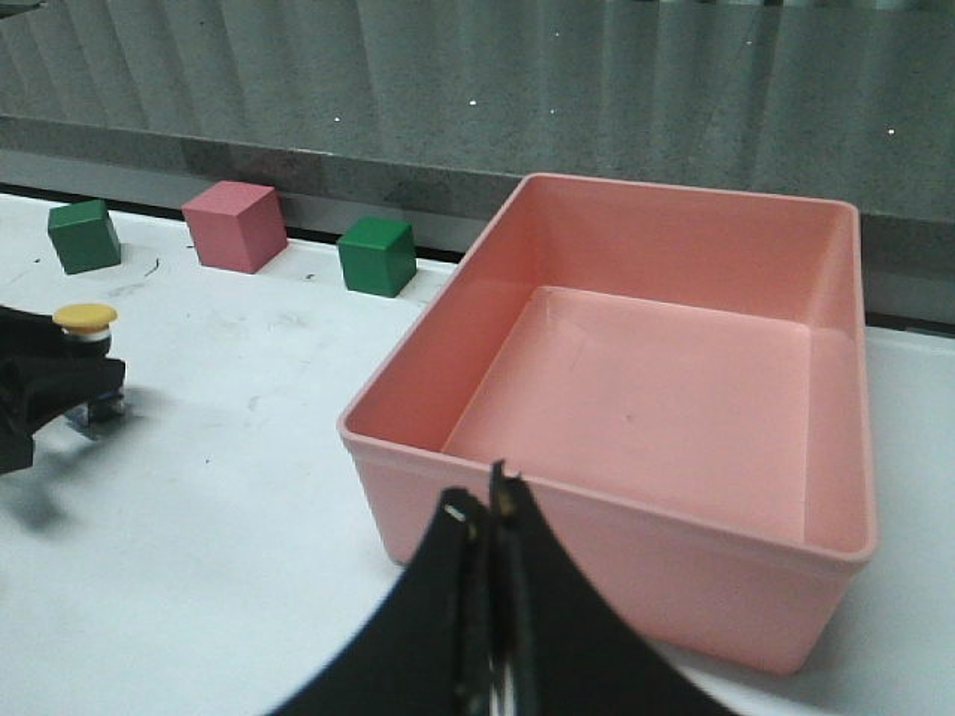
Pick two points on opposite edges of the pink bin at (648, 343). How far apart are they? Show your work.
True span ≈ 23.9 cm
Edge pixels: (418, 322), (868, 456)
Span in pixels = √((868 - 418)² + (456 - 322)²) = 470 px
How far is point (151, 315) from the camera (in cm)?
63.6
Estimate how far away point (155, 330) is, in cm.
62.0
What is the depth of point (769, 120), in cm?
66.2
